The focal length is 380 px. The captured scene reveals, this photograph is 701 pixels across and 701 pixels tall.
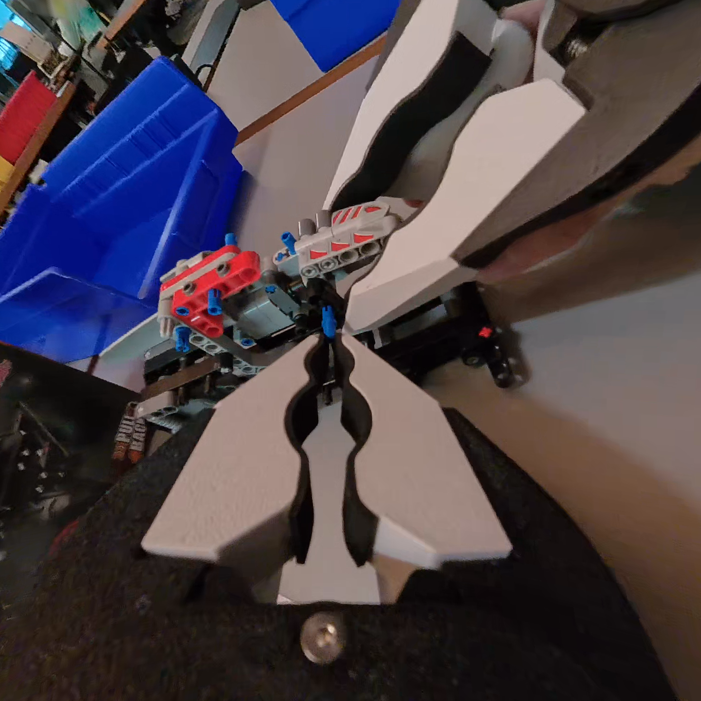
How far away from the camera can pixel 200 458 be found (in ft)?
0.26

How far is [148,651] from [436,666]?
3.6 cm

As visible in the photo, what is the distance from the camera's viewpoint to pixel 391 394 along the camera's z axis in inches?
4.00

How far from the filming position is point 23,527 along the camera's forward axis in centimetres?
19.6

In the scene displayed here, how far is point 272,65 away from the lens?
0.47 meters

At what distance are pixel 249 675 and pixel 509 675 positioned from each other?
32 mm

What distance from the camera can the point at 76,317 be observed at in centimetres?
29.4

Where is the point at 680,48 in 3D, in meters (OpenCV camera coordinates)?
(0.058, -0.052, 0.075)

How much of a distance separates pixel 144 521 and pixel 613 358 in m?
0.16

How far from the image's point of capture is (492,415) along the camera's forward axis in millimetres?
156

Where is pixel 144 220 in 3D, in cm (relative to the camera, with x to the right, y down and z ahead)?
(-25.7, -15.8, 47.1)

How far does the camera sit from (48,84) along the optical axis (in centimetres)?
420.2

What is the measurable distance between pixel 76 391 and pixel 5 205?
1.71 meters

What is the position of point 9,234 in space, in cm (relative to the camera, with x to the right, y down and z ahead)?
(-39.4, -13.1, 42.7)

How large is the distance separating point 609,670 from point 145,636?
61 millimetres

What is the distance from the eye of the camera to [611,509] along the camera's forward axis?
124 mm

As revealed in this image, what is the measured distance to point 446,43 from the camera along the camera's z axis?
0.12m

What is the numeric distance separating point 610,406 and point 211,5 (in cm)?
106.1
